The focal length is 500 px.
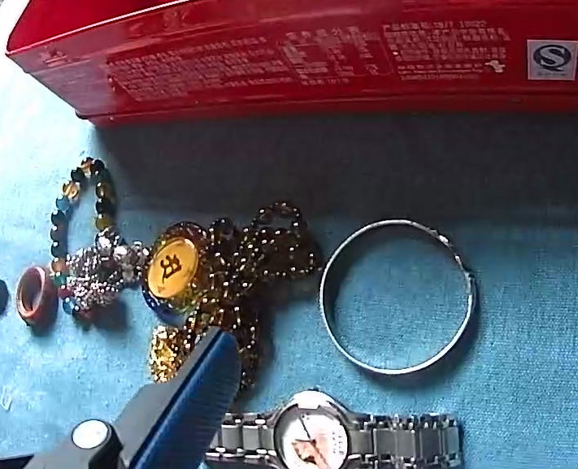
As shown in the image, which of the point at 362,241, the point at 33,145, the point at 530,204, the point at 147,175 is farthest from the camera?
the point at 33,145

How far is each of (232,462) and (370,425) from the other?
55mm

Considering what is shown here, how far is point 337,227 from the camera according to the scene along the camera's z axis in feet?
0.557

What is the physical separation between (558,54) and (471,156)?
4.7cm

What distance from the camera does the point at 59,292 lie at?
0.220 metres

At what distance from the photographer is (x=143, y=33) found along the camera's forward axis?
158 millimetres

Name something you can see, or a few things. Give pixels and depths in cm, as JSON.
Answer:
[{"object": "wristwatch", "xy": [329, 440], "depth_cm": 14.2}]

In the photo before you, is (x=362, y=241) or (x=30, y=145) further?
(x=30, y=145)

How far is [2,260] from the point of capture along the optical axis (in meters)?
0.259

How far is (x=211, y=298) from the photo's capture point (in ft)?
0.553

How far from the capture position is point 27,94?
11.94 inches

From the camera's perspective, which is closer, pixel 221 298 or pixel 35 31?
pixel 221 298

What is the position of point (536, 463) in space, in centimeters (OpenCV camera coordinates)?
(6.6, 6.8, 11.9)

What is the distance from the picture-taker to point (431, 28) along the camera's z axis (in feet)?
0.412

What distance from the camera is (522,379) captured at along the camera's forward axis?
129 millimetres

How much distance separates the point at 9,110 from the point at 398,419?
32.2 cm

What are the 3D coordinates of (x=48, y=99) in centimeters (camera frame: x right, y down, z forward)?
(-15.9, -8.0, 28.6)

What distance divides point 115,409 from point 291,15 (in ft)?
0.533
